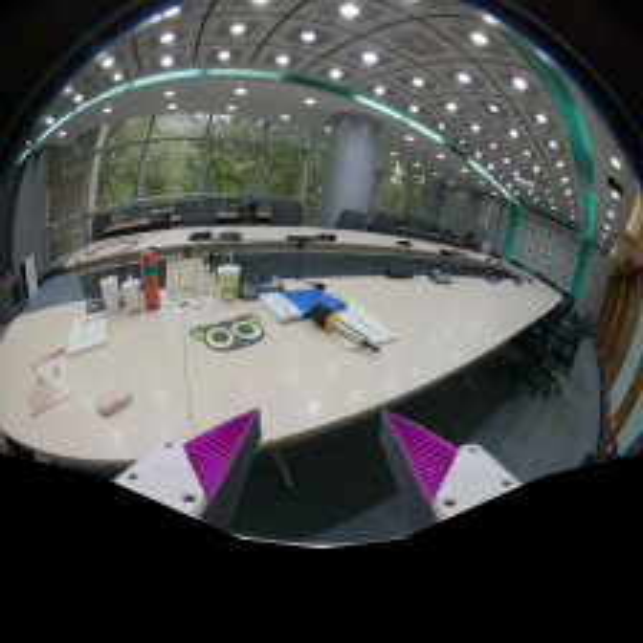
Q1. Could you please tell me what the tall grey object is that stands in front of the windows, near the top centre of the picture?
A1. A round pillar

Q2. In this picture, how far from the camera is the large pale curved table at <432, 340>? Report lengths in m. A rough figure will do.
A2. 0.9 meters

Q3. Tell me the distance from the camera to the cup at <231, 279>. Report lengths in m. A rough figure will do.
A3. 0.9 meters

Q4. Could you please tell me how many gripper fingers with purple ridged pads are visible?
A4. Two fingers

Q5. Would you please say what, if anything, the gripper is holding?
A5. The gripper isn't holding anything.

